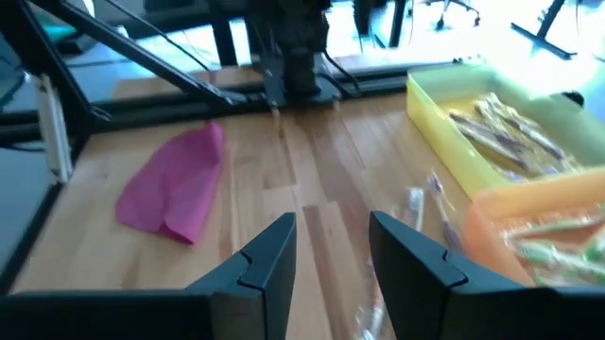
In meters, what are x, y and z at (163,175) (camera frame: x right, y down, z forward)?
(-0.203, 0.008, 0.424)

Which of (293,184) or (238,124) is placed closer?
(293,184)

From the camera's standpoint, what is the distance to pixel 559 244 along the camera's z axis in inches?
12.74

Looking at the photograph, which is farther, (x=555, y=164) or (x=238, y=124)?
(x=238, y=124)

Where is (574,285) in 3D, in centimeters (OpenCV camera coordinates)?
(24.7, 10.8, 28.2)

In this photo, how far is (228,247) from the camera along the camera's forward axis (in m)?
0.345

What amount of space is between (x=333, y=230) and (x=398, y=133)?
0.213 metres

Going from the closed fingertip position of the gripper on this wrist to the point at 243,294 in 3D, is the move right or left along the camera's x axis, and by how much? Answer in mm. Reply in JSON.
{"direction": "left", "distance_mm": 22}

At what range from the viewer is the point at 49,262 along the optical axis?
33.8 cm

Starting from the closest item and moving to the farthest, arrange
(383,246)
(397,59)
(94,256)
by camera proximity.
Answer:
(383,246) → (94,256) → (397,59)

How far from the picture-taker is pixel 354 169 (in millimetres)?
431

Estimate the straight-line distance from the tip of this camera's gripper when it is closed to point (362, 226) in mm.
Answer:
264

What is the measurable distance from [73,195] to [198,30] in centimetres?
54.7

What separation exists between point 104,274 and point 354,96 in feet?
1.477

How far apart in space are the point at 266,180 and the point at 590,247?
1.212ft

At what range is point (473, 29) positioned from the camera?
289.4cm

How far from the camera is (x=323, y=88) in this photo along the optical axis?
21.27 inches

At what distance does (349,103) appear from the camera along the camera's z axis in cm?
55.0

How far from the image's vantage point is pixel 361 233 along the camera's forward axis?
1.165 ft

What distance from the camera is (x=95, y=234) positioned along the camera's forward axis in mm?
362

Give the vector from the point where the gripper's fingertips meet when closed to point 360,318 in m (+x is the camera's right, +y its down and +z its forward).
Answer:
(0.038, 0.122, 0.179)

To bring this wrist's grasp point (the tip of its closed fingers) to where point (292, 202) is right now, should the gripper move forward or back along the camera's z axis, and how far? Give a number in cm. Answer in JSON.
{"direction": "forward", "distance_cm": 28.1}

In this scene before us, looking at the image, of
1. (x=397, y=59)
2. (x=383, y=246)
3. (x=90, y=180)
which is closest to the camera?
(x=383, y=246)

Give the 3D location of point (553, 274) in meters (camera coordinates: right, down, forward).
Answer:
(0.233, 0.100, 0.288)

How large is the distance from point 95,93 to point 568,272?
0.735 meters

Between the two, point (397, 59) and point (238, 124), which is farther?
point (397, 59)

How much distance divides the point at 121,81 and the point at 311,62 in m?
0.397
